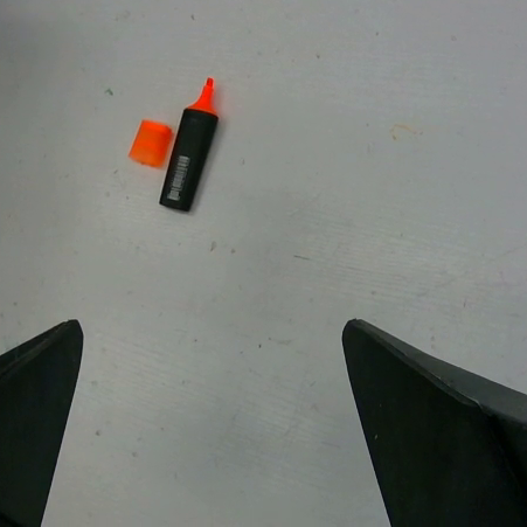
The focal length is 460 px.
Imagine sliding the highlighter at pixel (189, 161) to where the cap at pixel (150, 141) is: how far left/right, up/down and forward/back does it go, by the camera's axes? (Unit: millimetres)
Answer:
left 30 millimeters, up 17 millimeters and forward 13 millimeters
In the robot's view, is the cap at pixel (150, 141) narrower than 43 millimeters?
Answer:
yes
